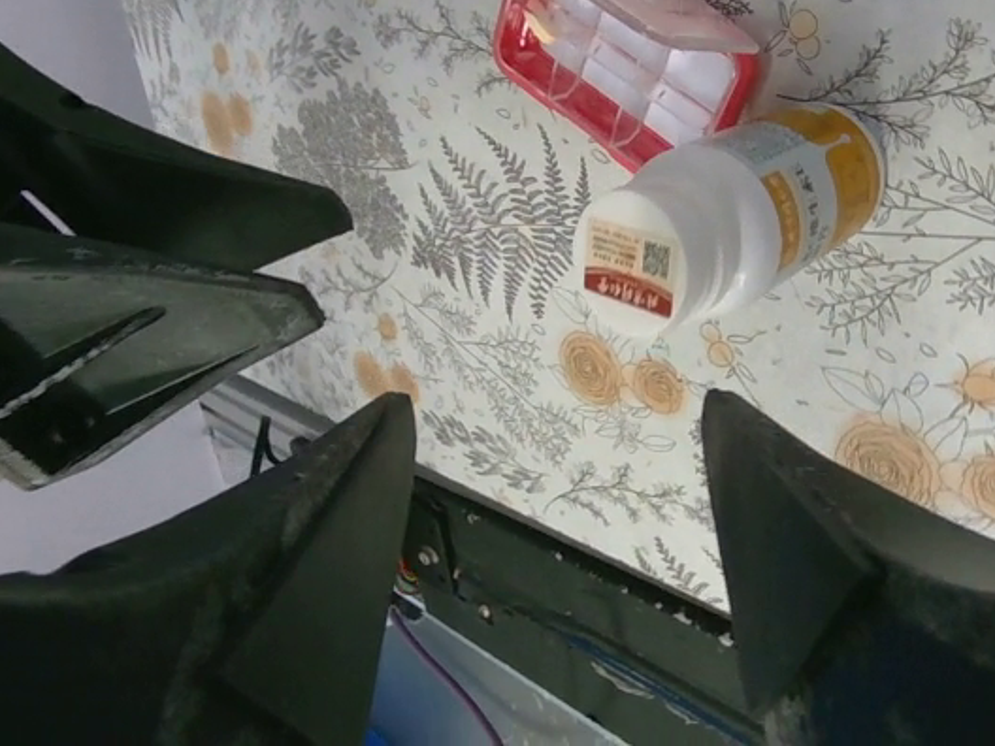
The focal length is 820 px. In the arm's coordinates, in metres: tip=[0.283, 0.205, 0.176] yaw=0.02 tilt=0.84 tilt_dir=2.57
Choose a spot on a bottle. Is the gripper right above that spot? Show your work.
Bottle: at (739, 204)
Where the gripper would land: (924, 189)
Error right in the image ≈ -0.018 m
Error up in the image ≈ 0.011 m
Image right, in the arm's axes = (cos(yaw), sin(yaw)) = (cos(0.02), sin(0.02)) = (1.000, 0.020)
Image up, in the arm's axes = (-sin(yaw), cos(yaw)) = (-0.020, 1.000)
Move = error right × image right + error up × image up = -0.018 × (1.000, 0.020) + 0.011 × (-0.020, 1.000) = (-0.018, 0.011) m
Goal = tip + move = (0.283, 0.205) + (-0.018, 0.011) = (0.265, 0.216) m
Length of the move = √((-0.018)² + 0.011²) = 0.021 m
Lined up (within 0.02 m)? 0.021 ≥ 0.02, so no
